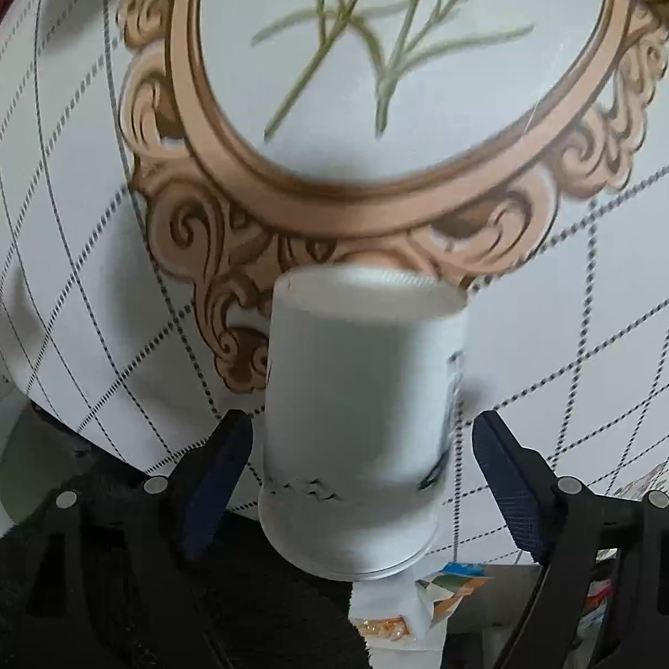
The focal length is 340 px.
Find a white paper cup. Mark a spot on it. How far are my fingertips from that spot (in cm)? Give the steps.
Where the fingertips would meet: at (363, 418), depth ~ 12.9 cm
White paper cup: at (364, 363), depth ~ 7.7 cm
Forward = object depth - fingertip depth = 7.7 - 12.9 = -5.2 cm
Right of the fingertips ~ 0.0 cm
Down from the fingertips ~ -2.7 cm
Distance = sqrt(forward**2 + right**2 + down**2) = sqrt((-5.2)**2 + 0.0**2 + (-2.7)**2) = 5.9 cm
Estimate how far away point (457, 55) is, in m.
0.078
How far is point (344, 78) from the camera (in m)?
0.085
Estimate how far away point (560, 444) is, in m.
0.152
